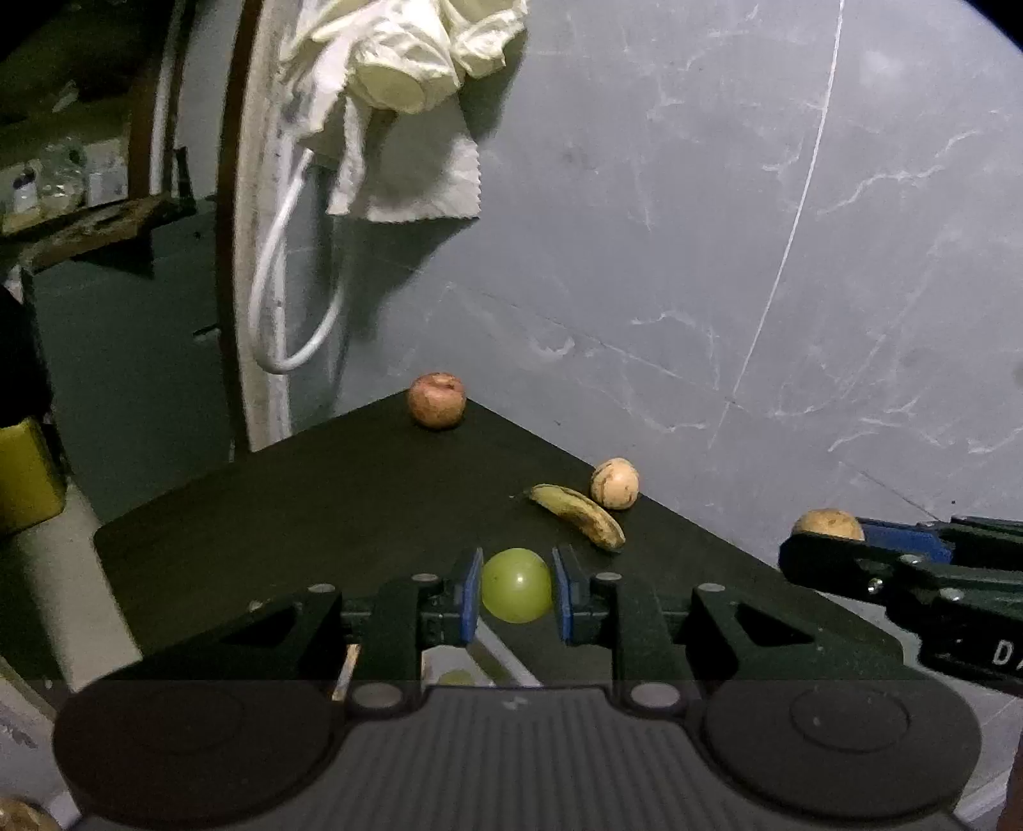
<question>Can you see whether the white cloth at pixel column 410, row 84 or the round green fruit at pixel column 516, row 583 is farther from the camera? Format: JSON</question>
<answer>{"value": "white cloth"}</answer>
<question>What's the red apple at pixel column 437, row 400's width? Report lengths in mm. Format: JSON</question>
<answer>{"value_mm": 66}</answer>
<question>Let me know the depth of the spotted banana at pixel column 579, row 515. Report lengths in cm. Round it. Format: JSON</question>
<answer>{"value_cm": 44}</answer>
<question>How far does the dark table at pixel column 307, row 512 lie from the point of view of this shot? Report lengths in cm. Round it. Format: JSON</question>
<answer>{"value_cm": 40}</answer>
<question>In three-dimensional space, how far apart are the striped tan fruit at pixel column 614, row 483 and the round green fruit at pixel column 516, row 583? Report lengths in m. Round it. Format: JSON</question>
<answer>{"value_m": 0.34}</answer>
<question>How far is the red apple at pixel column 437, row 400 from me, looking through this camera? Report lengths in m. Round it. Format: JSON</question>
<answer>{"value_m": 0.52}</answer>
